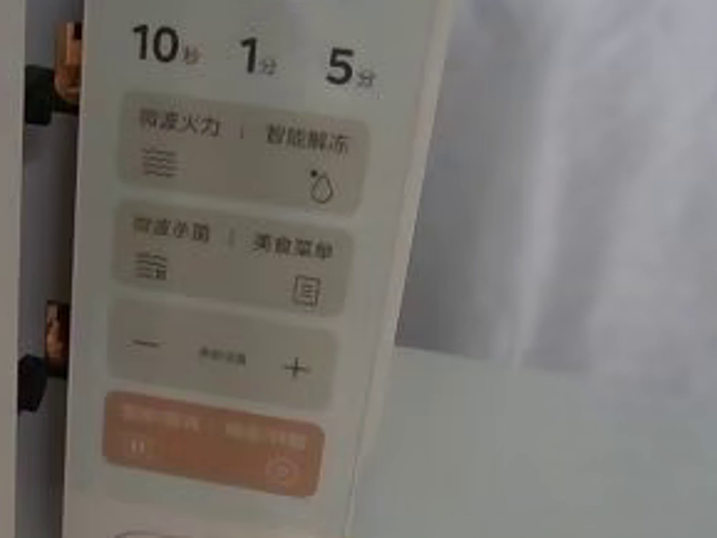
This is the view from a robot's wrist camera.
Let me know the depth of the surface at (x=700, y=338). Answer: 63.7 cm
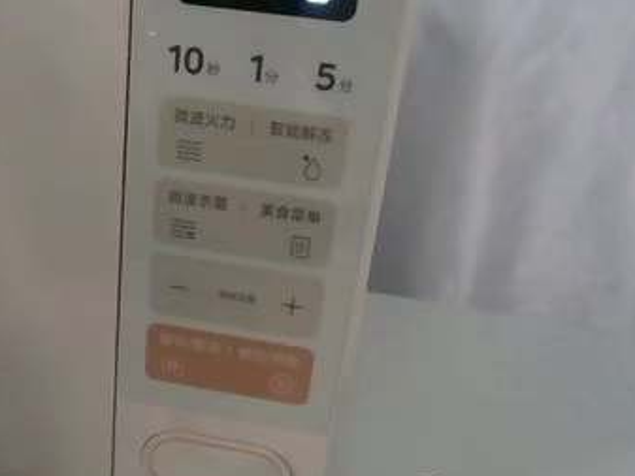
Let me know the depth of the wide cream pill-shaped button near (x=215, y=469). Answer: 27.6 cm
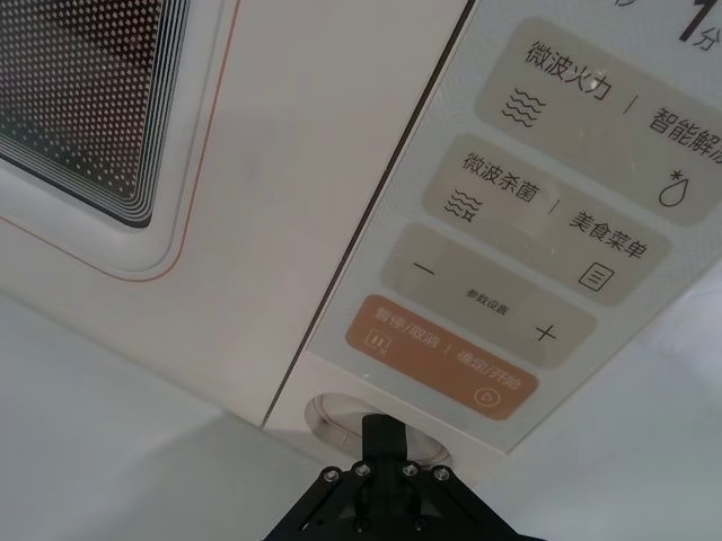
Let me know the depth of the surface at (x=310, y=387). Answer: 16.1 cm
